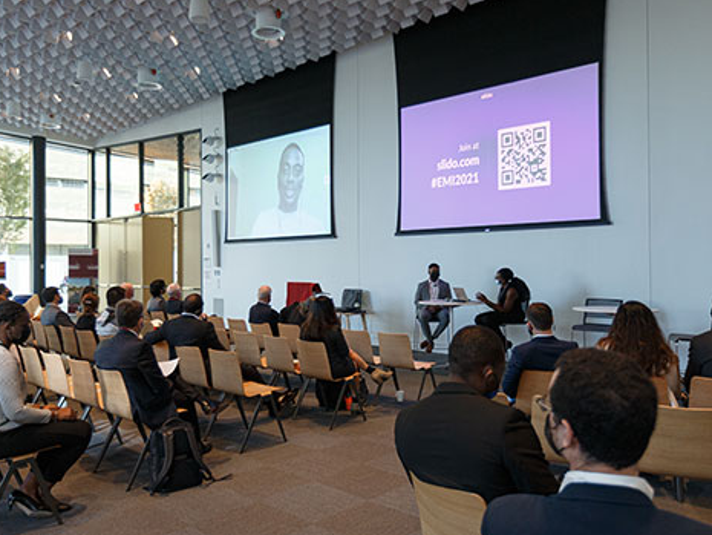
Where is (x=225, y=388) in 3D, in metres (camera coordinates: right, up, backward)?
(-1.12, -1.03, -4.81)

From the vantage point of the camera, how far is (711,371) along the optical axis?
3.60 metres

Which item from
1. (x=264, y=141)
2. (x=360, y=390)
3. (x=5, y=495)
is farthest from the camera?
(x=264, y=141)

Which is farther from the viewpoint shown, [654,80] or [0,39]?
[0,39]

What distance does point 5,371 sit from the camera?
3.16 meters

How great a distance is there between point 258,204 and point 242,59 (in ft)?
9.81

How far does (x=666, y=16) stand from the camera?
23.5ft

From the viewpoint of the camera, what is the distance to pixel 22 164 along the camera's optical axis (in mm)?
14485

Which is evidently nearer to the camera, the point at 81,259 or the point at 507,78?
the point at 507,78

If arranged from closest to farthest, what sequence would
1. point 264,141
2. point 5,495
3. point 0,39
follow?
point 5,495 → point 0,39 → point 264,141

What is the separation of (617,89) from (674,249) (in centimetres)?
215

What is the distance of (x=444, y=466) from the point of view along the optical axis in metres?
1.92

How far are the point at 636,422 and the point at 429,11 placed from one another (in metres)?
8.64

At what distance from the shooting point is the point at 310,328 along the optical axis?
17.9 ft

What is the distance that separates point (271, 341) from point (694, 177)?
536 centimetres

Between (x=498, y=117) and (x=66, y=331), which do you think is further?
(x=498, y=117)

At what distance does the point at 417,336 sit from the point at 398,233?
5.75ft

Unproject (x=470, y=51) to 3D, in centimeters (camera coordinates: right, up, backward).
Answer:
(172, 325, -861)

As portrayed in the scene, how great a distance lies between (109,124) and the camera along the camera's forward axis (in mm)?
14281

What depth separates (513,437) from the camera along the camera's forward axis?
1.86 m

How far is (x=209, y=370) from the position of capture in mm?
5140

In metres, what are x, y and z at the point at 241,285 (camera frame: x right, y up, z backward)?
(-2.55, -0.40, -12.47)

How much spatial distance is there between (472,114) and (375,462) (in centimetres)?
588
